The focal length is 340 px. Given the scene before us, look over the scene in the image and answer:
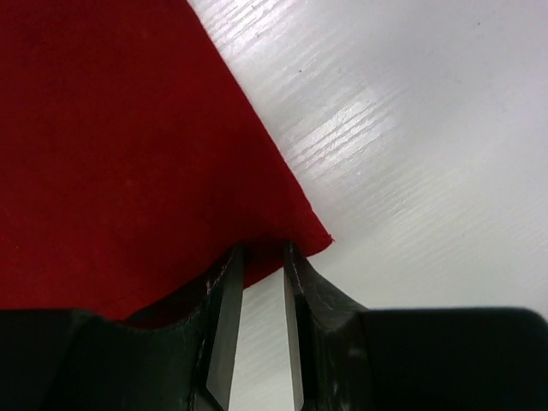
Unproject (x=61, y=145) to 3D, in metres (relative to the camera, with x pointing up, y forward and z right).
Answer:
(0.023, 0.126, -0.080)

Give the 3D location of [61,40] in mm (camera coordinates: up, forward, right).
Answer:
(57, 114, -73)

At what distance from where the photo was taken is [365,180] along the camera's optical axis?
0.486 feet

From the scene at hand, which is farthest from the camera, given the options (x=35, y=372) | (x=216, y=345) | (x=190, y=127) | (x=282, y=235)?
(x=282, y=235)

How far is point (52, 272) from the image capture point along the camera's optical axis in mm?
142

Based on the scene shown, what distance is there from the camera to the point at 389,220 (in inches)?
6.16

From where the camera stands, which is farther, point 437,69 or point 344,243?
point 344,243

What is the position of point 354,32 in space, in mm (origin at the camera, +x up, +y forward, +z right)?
(66, 127, 30)

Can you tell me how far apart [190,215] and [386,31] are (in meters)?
0.11

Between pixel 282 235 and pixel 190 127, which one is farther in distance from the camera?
pixel 282 235

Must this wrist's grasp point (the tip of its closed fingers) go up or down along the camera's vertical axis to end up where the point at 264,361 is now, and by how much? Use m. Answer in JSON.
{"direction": "down", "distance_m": 0.061}

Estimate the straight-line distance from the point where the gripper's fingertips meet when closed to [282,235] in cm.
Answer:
1.1

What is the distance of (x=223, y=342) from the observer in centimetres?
9.7

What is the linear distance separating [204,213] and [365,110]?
7.9 centimetres

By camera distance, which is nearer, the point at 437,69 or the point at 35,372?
the point at 35,372

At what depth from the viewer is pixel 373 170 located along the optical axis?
147mm

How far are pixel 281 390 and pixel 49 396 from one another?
0.580ft

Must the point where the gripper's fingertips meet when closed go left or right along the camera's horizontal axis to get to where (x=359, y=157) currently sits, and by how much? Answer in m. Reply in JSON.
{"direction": "right", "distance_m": 0.041}

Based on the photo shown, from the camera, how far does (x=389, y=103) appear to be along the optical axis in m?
0.14

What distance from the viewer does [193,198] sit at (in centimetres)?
13.9

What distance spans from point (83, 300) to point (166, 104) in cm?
9.4

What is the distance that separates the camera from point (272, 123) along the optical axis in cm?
13.5

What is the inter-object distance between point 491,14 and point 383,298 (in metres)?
0.13

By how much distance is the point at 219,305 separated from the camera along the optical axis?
0.09 meters

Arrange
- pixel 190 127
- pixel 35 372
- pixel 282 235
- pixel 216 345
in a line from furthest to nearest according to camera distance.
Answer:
pixel 282 235, pixel 190 127, pixel 216 345, pixel 35 372

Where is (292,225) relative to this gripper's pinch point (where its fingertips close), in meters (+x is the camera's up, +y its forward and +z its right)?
(0.011, 0.001, 0.013)

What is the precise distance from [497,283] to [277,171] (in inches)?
5.29
